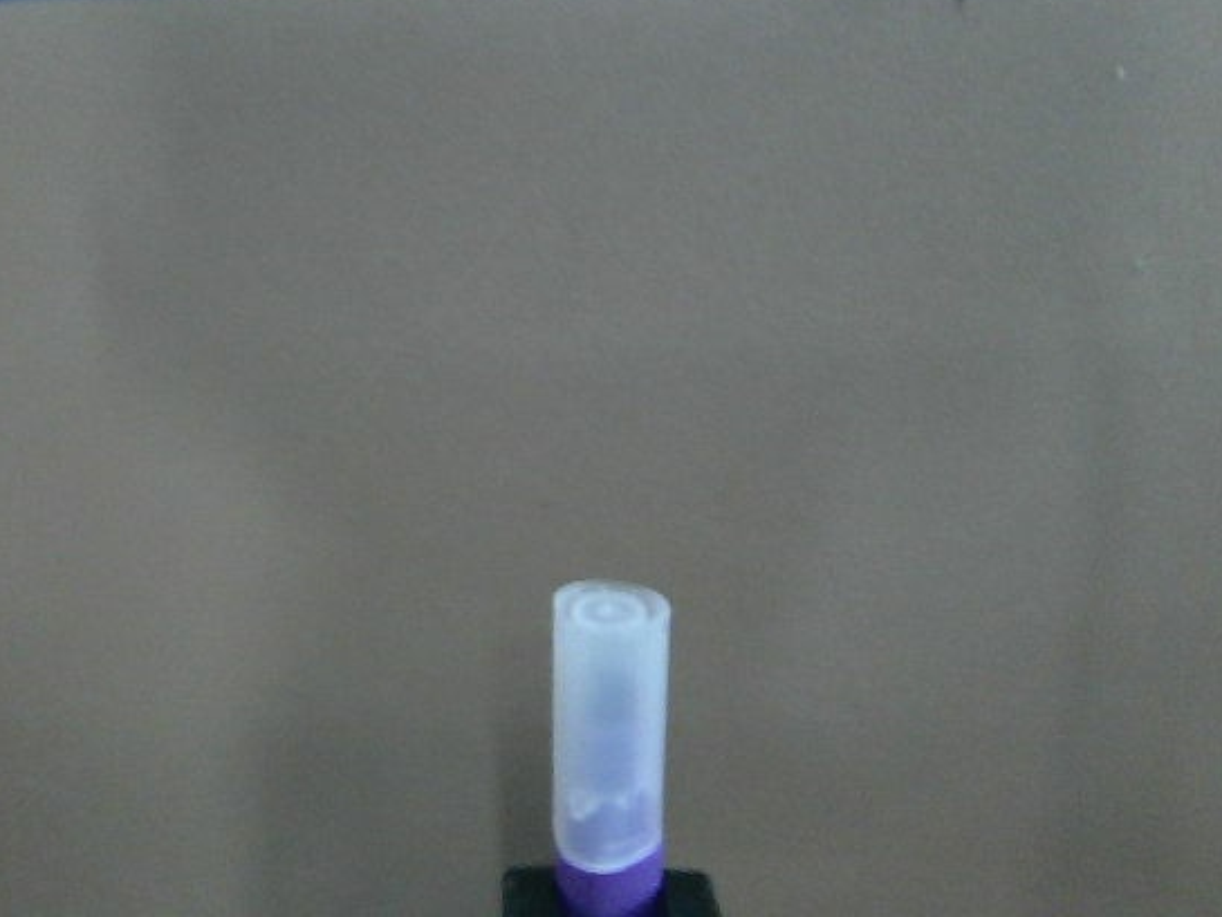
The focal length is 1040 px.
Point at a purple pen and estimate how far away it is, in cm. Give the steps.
Position in the image: (611, 626)
Endpoints: (552, 748), (662, 749)
Size in the image = sqrt((662 - 552)^2 + (749 - 748)^2) = 110 px
Real size ≈ 1.4 cm
Depth = focal length * real size / size in the image = 1040 * 1.4 / 110 = 13.2 cm
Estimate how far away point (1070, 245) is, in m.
0.203
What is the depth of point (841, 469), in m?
0.214
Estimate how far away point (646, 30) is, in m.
0.207
